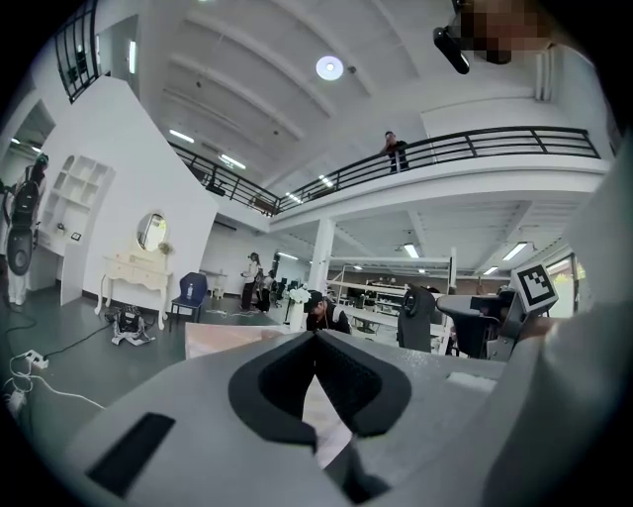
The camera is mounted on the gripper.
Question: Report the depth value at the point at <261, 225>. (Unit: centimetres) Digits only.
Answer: 432.3

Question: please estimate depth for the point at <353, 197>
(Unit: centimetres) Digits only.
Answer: 246.4

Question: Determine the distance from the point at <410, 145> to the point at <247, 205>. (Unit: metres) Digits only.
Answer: 4.323

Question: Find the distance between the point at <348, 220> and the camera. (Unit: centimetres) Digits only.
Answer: 331.4

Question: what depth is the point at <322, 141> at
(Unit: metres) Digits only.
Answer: 3.995

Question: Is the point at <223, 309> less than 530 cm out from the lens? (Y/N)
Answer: Y

